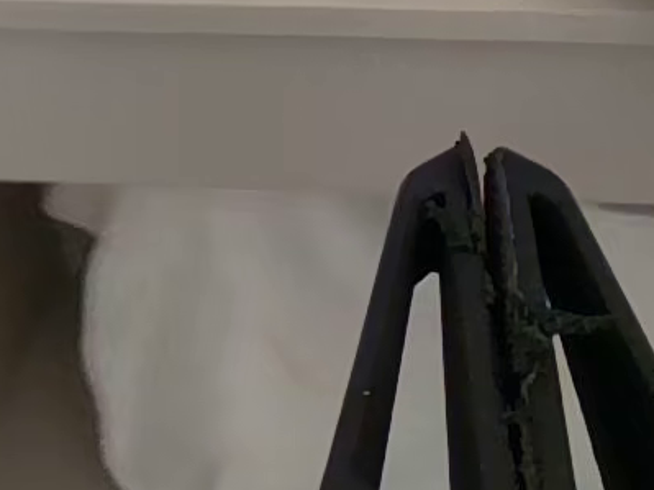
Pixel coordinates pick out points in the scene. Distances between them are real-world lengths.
* **the spot at pixel (653, 140) / the spot at pixel (577, 151) distance:** 3.3 centimetres
* **camera depth of the spot at pixel (118, 149):** 49.9 centimetres
* **distance the spot at pixel (212, 448) to the spot at pixel (15, 205):** 30.2 centimetres
* **the spot at pixel (653, 140) depth (from camera):** 45.8 centimetres
* **the spot at pixel (577, 151) depth (from camera):** 46.6 centimetres
* **greater camera distance (the spot at pixel (212, 448), the spot at pixel (197, 161)):** the spot at pixel (212, 448)
* **sensor-to-spot at pixel (51, 207) distance:** 76.8 centimetres
* **viewer distance to the spot at pixel (15, 205):** 93.5 centimetres
